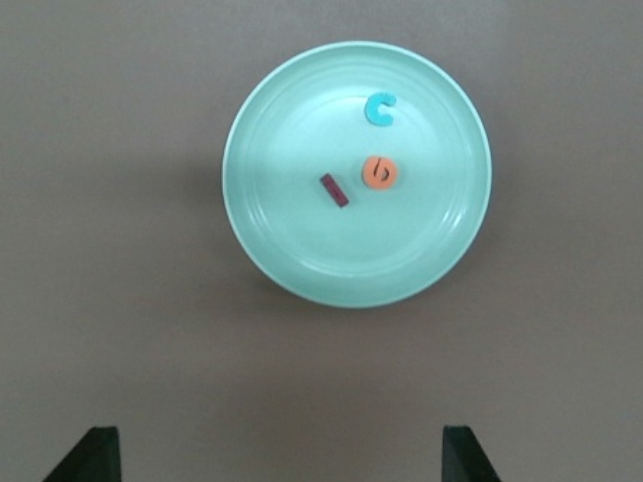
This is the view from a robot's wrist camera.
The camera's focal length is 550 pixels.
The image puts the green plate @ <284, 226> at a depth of 425 mm.
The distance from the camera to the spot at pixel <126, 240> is 435 mm.
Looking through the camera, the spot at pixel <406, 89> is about 399 mm away.
